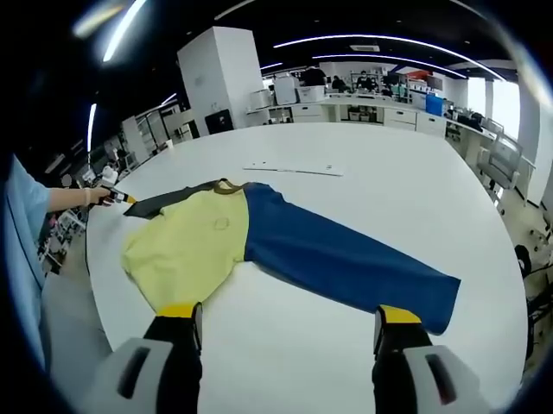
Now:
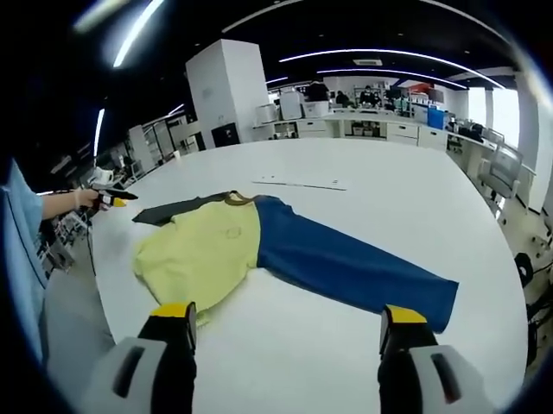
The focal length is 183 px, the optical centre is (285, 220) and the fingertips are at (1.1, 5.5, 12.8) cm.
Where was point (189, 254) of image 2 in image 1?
[177, 249]
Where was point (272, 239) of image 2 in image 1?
[261, 230]
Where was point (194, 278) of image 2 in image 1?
[183, 273]
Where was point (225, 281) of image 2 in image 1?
[212, 277]
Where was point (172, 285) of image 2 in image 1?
[160, 282]
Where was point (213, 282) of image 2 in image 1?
[200, 278]
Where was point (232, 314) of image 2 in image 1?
[221, 310]
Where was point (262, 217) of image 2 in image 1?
[251, 207]
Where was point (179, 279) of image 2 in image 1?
[167, 276]
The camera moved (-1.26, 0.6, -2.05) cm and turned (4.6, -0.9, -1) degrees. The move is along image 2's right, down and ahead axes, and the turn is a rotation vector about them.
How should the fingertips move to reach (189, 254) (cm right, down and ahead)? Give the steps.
In image 1: (177, 249)
Lens distortion: too large to triangulate
Estimated depth: about 30.7 cm
Right of the camera: about -18.1 cm
Down from the camera: about 6.4 cm
From the fingertips = (right, down, depth) - fingertips = (-18.1, 6.4, 30.7) - (1.1, 5.5, 12.8) = (-19.2, 0.9, 17.9) cm
Between the fingers? no
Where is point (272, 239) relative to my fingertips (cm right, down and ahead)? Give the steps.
In image 1: (261, 230)
Lens distortion: small
With the camera's turn undone = (261, 230) rotated by (-4.6, 0.9, 1) degrees = (263, 244)
Disparity in x = 263 - 272 = -9 px, too small to triangulate
Estimated depth: about 31.0 cm
Right of the camera = (x - centre x) * depth / focal length = (272 - 285) * 31.0 / 183 = -2.2 cm
Down from the camera = (y - centre y) * depth / focal length = (239 - 220) * 31.0 / 183 = 3.2 cm
From the fingertips = (right, down, depth) - fingertips = (-2.2, 3.2, 31.0) - (1.1, 5.5, 12.8) = (-3.3, -2.3, 18.2) cm
Between the fingers? no
